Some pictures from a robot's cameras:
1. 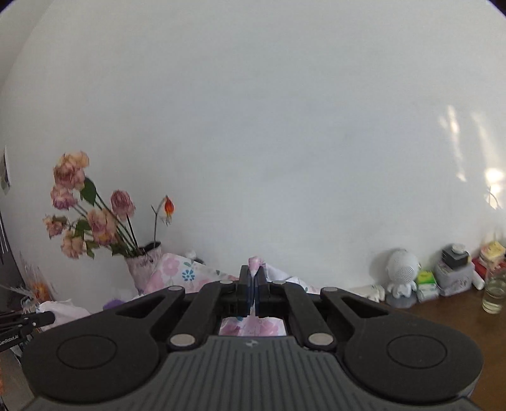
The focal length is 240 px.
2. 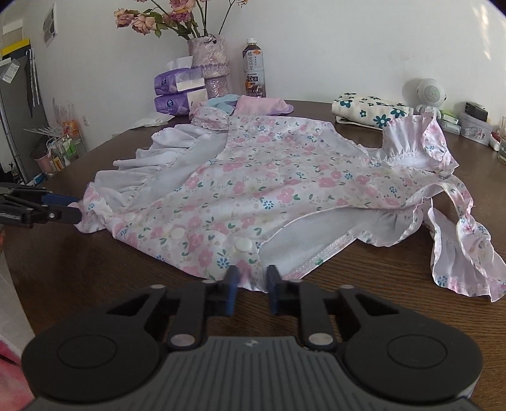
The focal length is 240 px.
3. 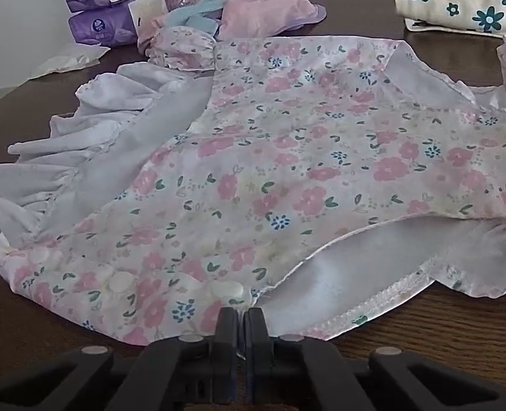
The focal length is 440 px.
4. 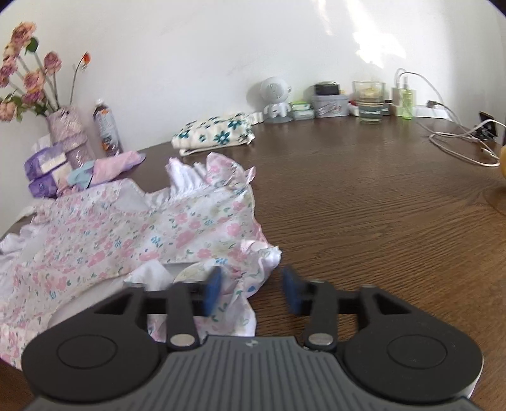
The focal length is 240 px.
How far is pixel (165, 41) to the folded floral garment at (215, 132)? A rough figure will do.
Around 0.39 metres
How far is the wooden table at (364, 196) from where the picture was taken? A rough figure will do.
Around 0.25 metres
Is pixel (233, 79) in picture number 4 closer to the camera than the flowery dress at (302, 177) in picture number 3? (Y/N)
N
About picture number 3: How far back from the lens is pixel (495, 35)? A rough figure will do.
Around 0.43 metres
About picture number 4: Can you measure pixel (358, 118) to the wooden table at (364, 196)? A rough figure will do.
Around 0.44 metres
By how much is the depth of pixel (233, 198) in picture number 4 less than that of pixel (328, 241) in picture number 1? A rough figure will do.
0.27 metres
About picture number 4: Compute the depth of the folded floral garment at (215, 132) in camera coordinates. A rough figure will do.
Around 0.48 metres
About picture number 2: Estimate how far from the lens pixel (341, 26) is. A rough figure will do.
Around 0.50 metres
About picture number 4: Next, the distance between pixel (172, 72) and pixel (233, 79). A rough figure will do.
Around 0.19 metres
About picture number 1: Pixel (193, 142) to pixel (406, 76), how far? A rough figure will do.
Around 0.55 metres
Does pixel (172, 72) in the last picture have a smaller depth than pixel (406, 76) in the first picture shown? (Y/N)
N
